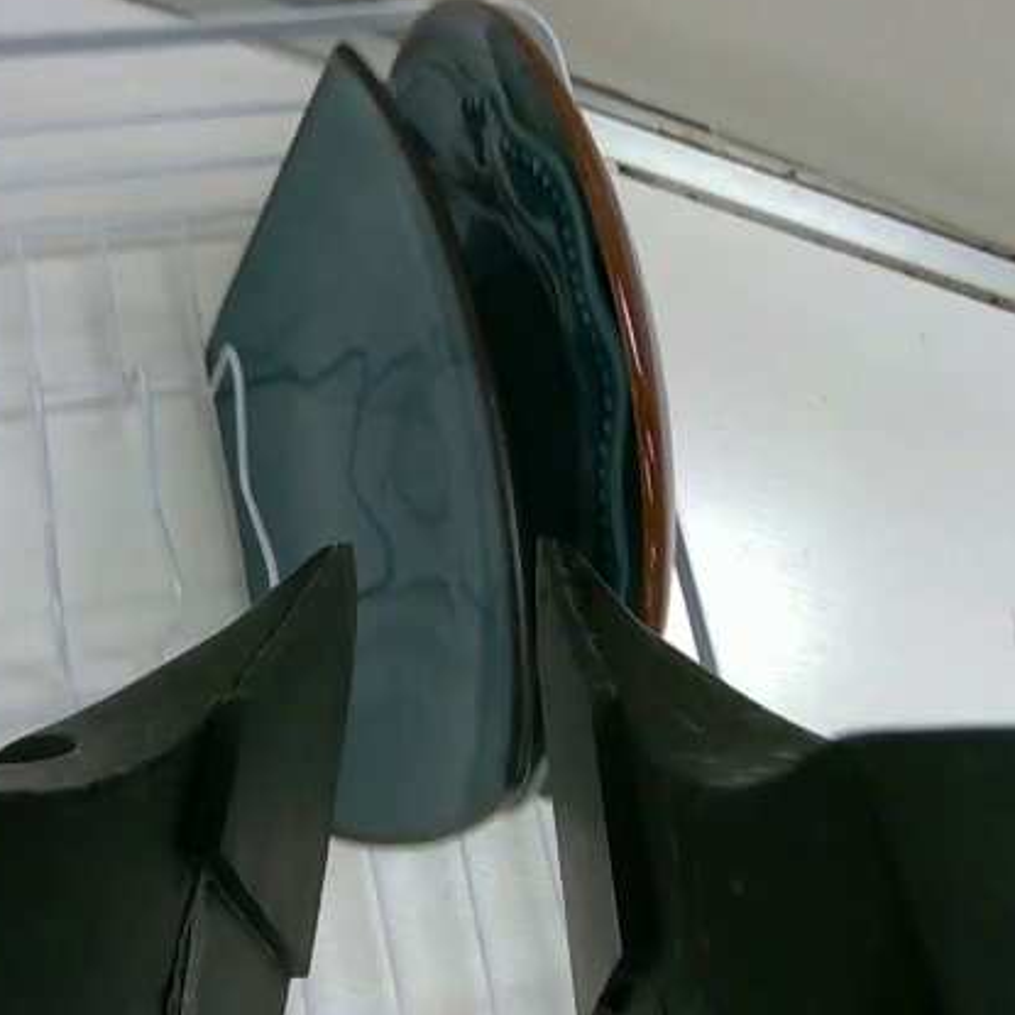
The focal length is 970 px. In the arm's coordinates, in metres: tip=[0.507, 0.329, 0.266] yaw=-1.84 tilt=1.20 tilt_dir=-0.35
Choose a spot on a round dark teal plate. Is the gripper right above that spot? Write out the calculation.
Round dark teal plate: at (558, 306)
Going straight down, the gripper lands at: (393, 622)
Offset right in the image ≈ 0.027 m
Offset up in the image ≈ 0.057 m
Image right, in the arm's axes = (cos(yaw), sin(yaw)) = (cos(-1.84), sin(-1.84)) = (-0.266, -0.964)
Image up, in the arm's axes = (-sin(yaw), cos(yaw)) = (0.964, -0.266)
Move = offset right · image right + offset up · image up = 0.027 · (-0.266, -0.964) + 0.057 · (0.964, -0.266) = (0.048, -0.041) m
New position = tip + move = (0.507, 0.329) + (0.048, -0.041) = (0.555, 0.288) m
Length of the move = √(0.048² + (-0.041)²) = 0.063 m
Lined up (within 0.02 m)? 0.063 ≥ 0.02, so no
